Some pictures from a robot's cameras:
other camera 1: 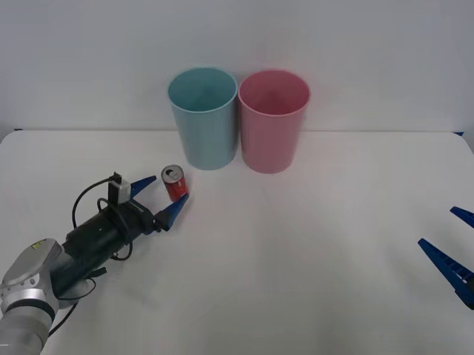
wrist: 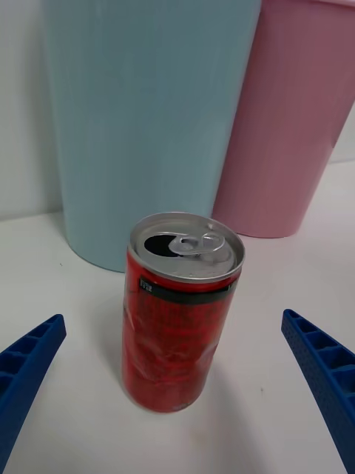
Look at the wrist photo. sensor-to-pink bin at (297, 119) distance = 10.8 in
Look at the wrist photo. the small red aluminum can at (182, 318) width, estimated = 1.9 in
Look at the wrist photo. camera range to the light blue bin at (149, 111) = 7.5 in
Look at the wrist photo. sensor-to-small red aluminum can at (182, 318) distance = 4.7 in
